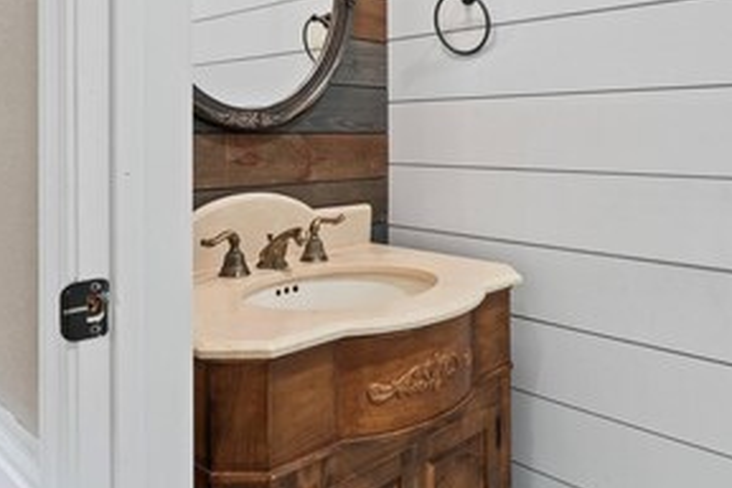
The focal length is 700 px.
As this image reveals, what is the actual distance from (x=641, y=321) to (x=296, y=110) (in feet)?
2.95

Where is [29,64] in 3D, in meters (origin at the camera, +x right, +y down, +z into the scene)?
(-0.36, -0.20, 0.75)

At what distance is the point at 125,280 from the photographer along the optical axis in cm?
72

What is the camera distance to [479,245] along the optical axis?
5.67 feet

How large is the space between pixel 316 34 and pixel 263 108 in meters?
0.26

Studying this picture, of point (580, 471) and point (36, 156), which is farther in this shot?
point (580, 471)

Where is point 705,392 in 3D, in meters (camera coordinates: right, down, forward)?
(0.65, 0.27, 1.37)

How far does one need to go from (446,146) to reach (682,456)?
845 mm

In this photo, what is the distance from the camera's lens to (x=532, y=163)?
5.17 ft

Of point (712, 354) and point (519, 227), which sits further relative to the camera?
point (519, 227)

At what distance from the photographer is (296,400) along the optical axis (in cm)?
113

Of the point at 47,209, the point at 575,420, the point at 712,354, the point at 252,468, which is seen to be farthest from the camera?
the point at 575,420

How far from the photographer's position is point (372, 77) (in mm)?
1841

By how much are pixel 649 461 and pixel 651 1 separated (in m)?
0.92

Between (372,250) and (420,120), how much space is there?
0.36 metres

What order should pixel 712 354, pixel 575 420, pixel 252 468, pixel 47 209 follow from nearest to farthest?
pixel 47 209, pixel 252 468, pixel 712 354, pixel 575 420

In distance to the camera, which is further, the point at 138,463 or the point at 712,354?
the point at 712,354

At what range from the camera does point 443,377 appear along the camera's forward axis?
1343 mm

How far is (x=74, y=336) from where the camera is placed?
0.71 metres

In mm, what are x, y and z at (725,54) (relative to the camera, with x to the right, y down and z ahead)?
(666, -351, 1237)

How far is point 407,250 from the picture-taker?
1.84m

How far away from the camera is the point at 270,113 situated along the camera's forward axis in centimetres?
163

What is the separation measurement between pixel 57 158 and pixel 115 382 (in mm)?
228
